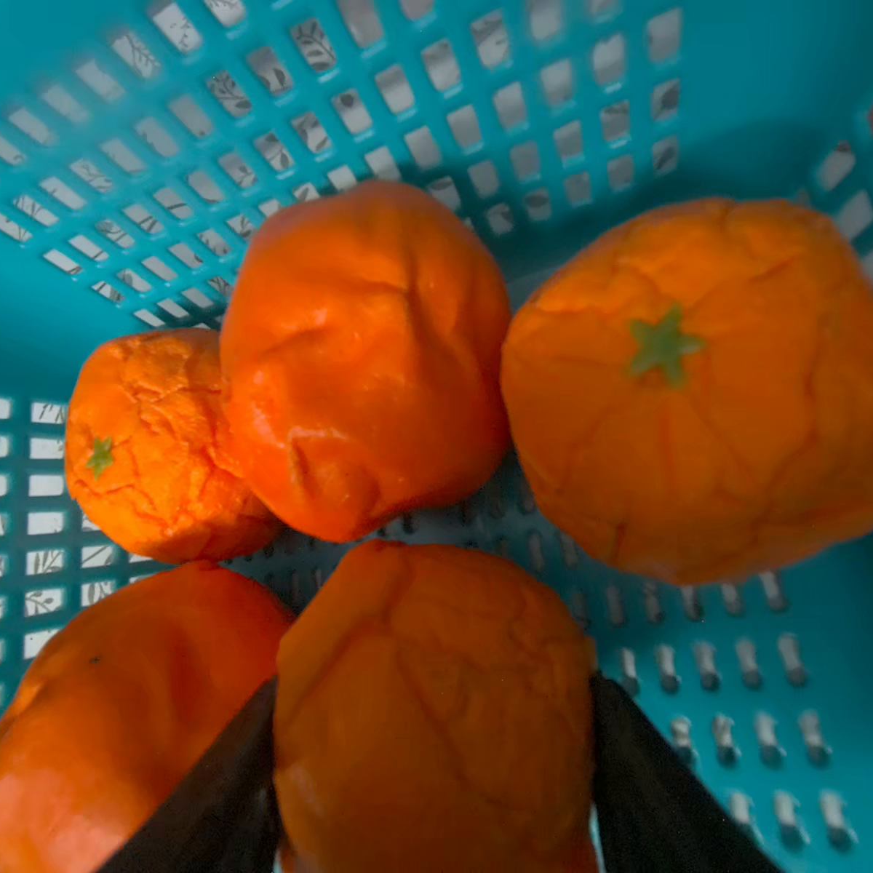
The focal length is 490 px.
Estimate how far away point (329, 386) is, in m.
0.090
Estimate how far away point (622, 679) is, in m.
0.122
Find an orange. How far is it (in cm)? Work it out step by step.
Location: (707, 368)
Endpoints: (634, 220), (777, 567)
Apparent span = sqrt((777 - 634)^2 + (567 - 220)^2) = 375 px
True span ≈ 5.6 cm
Depth = focal length * true span / apparent span = 490 * 5.6 / 375 = 7.3 cm
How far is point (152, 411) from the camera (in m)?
0.125
